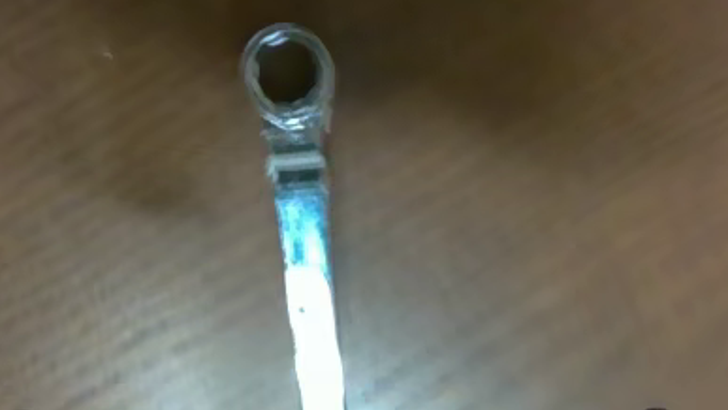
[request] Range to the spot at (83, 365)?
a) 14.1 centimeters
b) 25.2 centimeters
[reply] a
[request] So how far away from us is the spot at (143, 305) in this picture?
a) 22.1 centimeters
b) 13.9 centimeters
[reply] b
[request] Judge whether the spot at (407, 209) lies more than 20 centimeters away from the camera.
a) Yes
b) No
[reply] b
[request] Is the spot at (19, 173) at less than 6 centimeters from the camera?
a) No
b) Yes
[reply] a
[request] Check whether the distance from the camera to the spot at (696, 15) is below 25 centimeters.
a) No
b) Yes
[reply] b
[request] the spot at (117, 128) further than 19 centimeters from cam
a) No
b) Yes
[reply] a
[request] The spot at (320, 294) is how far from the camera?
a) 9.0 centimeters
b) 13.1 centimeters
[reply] b
